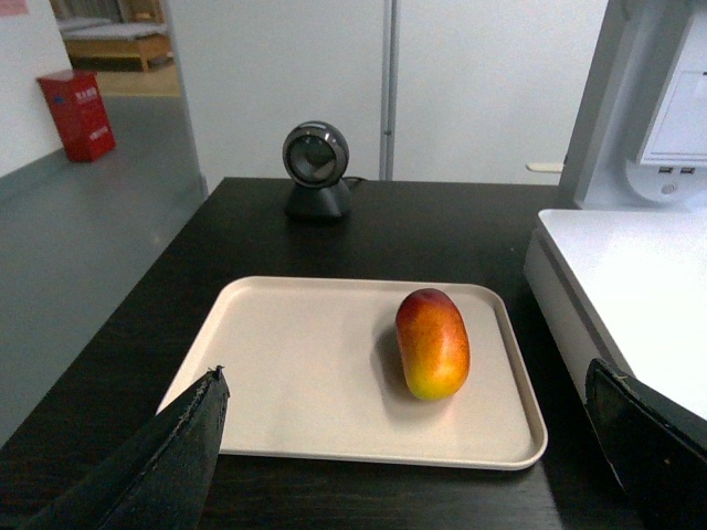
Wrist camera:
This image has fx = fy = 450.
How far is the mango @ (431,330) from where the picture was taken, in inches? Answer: 14.4
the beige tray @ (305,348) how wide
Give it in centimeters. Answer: 30.3
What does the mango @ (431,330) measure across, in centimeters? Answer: 5.6
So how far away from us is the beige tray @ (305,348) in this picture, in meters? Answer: 0.426
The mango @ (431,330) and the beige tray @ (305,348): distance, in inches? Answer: 5.1
